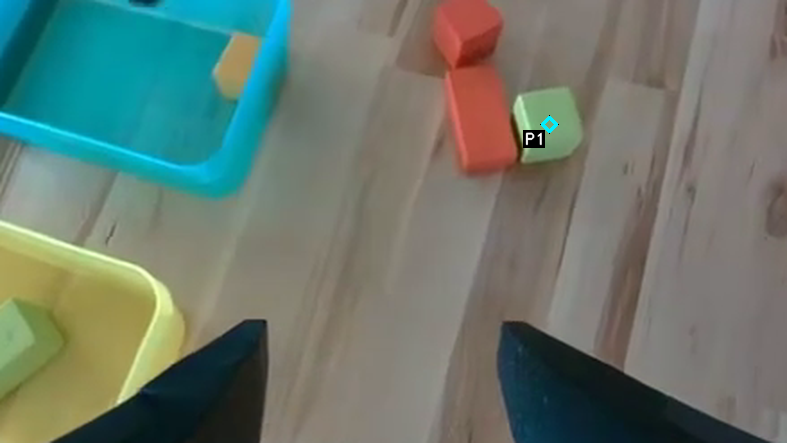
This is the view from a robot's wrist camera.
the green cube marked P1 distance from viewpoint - 0.313 meters
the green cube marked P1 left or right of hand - right
